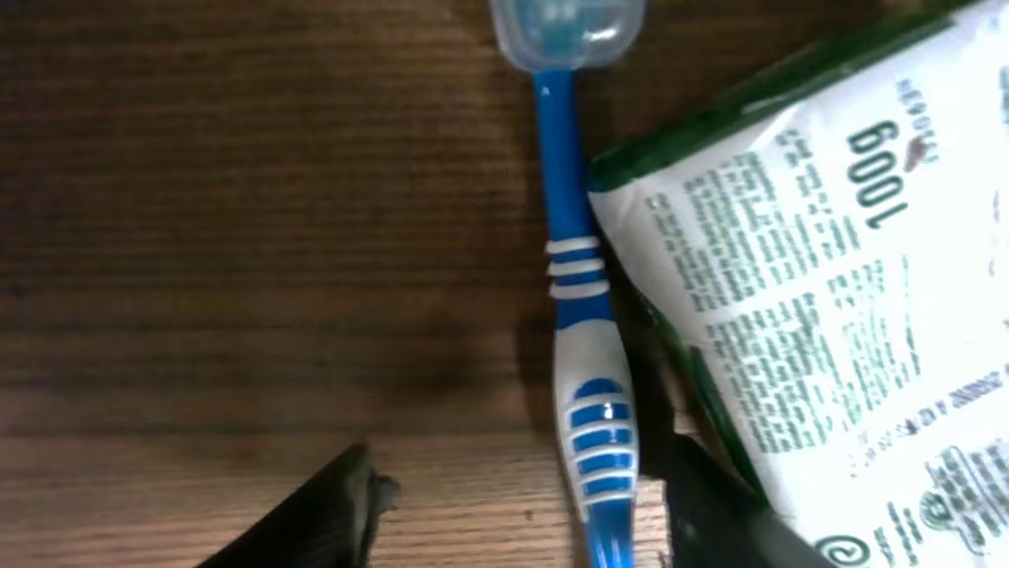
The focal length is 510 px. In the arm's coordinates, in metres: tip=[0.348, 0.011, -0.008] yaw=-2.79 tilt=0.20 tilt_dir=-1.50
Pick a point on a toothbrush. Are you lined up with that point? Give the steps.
Toothbrush: at (562, 37)
Spot straight below the gripper: (497, 456)
Error right in the image ≈ 0.008 m
Error up in the image ≈ 0.074 m
Image right, in the arm's axes = (cos(yaw), sin(yaw)) = (cos(-2.79), sin(-2.79)) = (-0.939, -0.344)
Image up, in the arm's axes = (-sin(yaw), cos(yaw)) = (0.344, -0.939)
Move = error right × image right + error up × image up = 0.008 × (-0.939, -0.344) + 0.074 × (0.344, -0.939) = (0.018, -0.072) m
Target = tip + move = (0.348, 0.011) + (0.018, -0.072) = (0.366, -0.061) m
Distance to move = √(0.018² + (-0.072)²) = 0.074 m
Lined up (within 0.02 m)? 0.074 ≥ 0.02, so no
